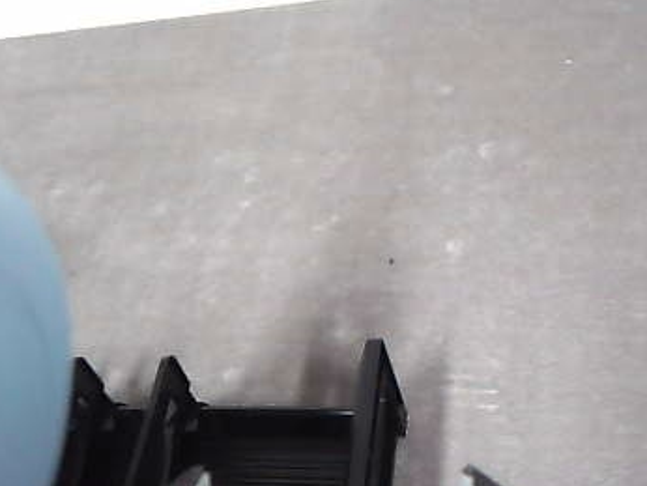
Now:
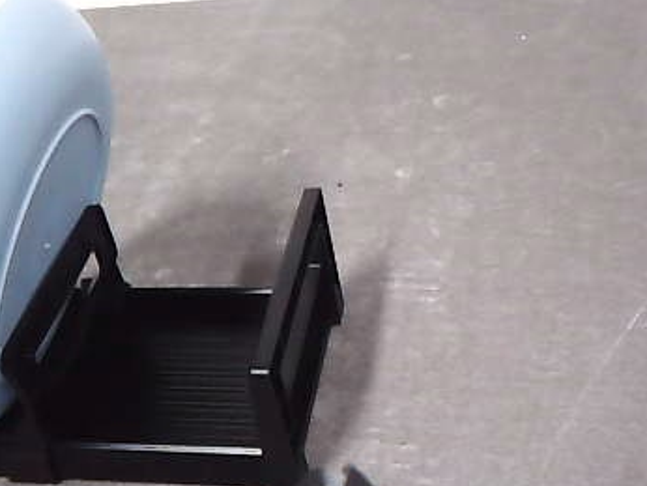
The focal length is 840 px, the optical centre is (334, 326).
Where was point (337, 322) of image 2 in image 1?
[402, 434]
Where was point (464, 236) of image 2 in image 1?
[519, 328]
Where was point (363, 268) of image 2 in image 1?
[422, 367]
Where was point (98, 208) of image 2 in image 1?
[170, 359]
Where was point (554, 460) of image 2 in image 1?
out of view
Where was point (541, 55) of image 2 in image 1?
[587, 85]
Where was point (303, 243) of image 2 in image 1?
[371, 412]
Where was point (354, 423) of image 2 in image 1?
out of view
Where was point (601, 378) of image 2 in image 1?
out of view
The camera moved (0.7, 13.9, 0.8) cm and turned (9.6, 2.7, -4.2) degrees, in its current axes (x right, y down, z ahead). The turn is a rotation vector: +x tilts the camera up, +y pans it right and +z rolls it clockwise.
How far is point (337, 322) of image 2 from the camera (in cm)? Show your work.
In image 1: (402, 434)
Lens distortion: small
Without the rotation = (402, 434) rotated by (-9.6, -2.7, 4.2) degrees = (350, 585)
Disparity in y = 585 - 322 = 263 px
Pixels from centre = 585 - 326 = 259 px
Depth = (focal length * move down - pixels from centre * move ahead) / disparity = (840 * 13.9 - 259 * 0.8) / 263 = (11676 - 207.2) / 263 = 11468.8 / 263 = 43.6 cm
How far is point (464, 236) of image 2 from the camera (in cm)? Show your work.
In image 1: (519, 328)
Lens distortion: small
Without the rotation = (519, 328) rotated by (-9.6, -2.7, 4.2) degrees = (475, 482)
Disparity in y = 482 - 236 = 246 px
Pixels from centre = 482 - 326 = 156 px
Depth = (focal length * move down - pixels from centre * move ahead) / disparity = (840 * 13.9 - 156 * 0.8) / 246 = (11676 - 124.8) / 246 = 11551.2 / 246 = 47.0 cm
